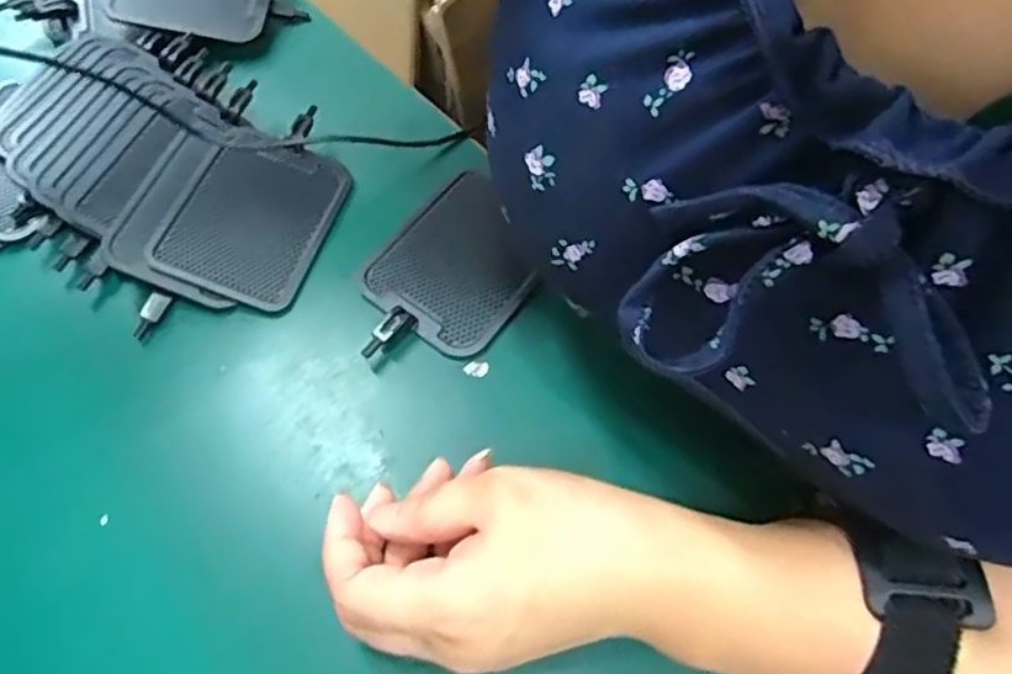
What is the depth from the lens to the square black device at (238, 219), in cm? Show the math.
Edge pixels: (298, 147), (222, 298)
Real size across the line of sight ≈ 9.2 cm
Size in the image = √((298 − 222)² + (298 − 147)²) = 169 px
Focal length ≈ 730 px
Depth = focal length × real size / size in the image = 730 × 9.2 / 169 = 39.7 cm
